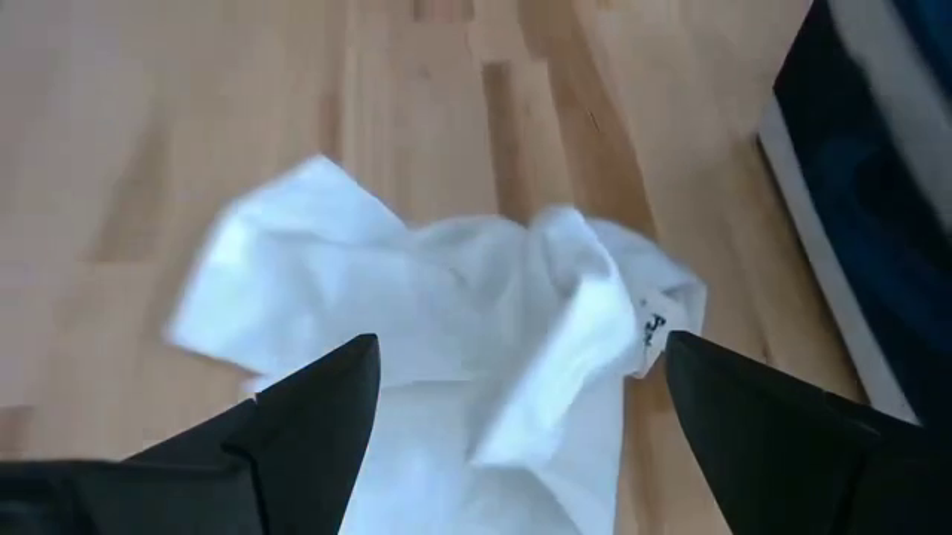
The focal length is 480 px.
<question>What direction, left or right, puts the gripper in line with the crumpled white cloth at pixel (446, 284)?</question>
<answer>left</answer>
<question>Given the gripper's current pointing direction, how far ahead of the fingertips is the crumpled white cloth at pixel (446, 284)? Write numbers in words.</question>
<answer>fourteen centimetres</answer>
